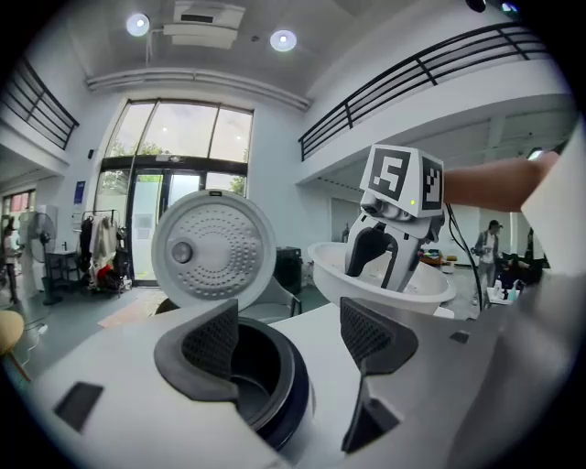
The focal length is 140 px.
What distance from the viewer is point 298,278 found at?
8.729ft

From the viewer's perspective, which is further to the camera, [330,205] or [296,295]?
[330,205]

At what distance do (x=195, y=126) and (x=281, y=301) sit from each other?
4602 millimetres

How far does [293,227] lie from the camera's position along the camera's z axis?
12.498 feet

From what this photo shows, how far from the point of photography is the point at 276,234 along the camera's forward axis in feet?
11.668

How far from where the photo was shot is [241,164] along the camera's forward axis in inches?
133.55

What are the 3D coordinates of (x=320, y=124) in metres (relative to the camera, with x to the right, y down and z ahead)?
(0.692, -2.806, 3.052)

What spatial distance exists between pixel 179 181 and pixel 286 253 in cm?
303.0

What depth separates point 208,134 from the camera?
2958mm

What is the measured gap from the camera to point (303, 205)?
3.980 meters

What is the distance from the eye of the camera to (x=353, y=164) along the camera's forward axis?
302.7 centimetres

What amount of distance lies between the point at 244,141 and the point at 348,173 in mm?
3101

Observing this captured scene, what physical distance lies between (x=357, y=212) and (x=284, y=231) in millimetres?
3280

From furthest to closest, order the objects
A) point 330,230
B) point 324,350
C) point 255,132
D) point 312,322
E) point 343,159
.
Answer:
point 330,230 → point 255,132 → point 343,159 → point 312,322 → point 324,350

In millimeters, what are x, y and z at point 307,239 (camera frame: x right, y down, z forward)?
(404, 216, 4021)

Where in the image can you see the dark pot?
[258,371]

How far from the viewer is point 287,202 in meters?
3.736

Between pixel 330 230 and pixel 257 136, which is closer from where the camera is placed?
pixel 257 136
